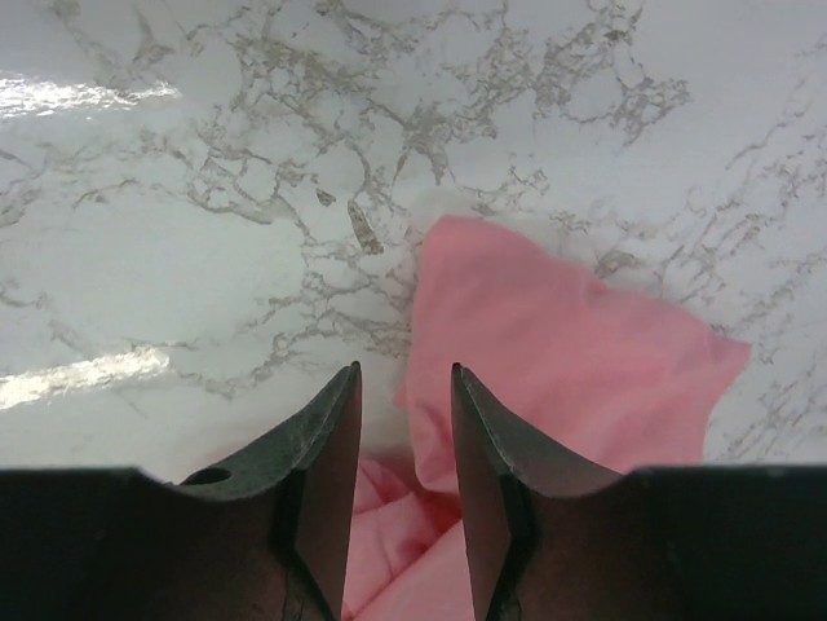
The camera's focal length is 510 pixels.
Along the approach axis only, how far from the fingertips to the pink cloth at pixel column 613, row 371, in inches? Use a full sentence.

Measured along the approach axis, the fingertips are short of the pink cloth at pixel column 613, row 371 by 1.9 in.

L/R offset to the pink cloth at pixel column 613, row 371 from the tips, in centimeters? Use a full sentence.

For the fingers to line up with the pink cloth at pixel column 613, row 371, the hand should shift 9.6 cm right.

